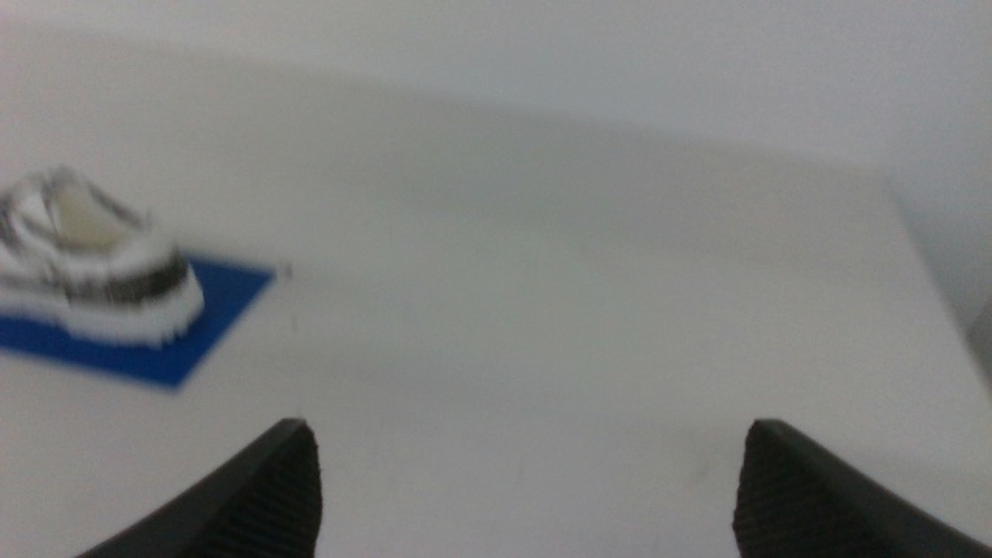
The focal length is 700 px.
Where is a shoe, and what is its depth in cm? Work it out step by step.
Pixel: (98, 278)
Opposite edges: (74, 335), (116, 204)
Apparent span = √((116 − 74)² + (335 − 204)²) = 138 px
Real span ≈ 6.9 cm
Depth = focal length × real span ÷ apparent span = 700 × 6.9 ÷ 138 = 35.0 cm
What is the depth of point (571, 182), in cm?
52.8
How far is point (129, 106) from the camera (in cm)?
54.5
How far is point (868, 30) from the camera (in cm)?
56.1
